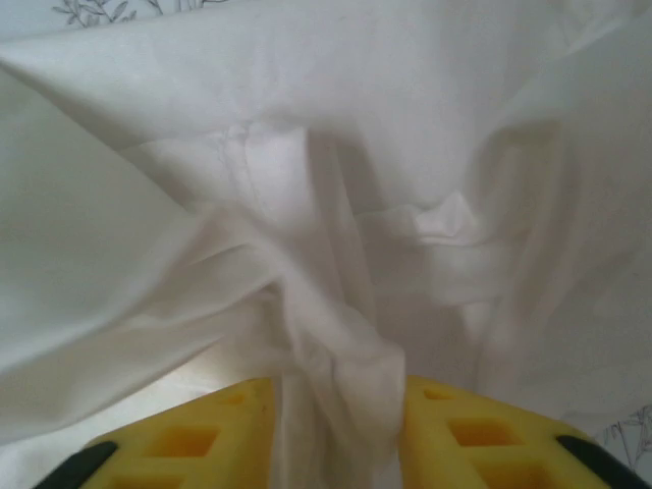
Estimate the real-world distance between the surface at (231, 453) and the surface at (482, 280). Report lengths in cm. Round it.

Around 11 centimetres.

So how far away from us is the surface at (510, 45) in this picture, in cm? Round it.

The surface at (510, 45) sits about 14 centimetres away.

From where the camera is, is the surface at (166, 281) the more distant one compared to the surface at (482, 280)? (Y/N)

N.

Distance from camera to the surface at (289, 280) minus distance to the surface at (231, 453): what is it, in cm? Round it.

The surface at (289, 280) is 4 centimetres farther back.

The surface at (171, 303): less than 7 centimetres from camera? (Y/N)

N.

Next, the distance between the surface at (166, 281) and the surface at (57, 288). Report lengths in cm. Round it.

I'd say 3 centimetres.

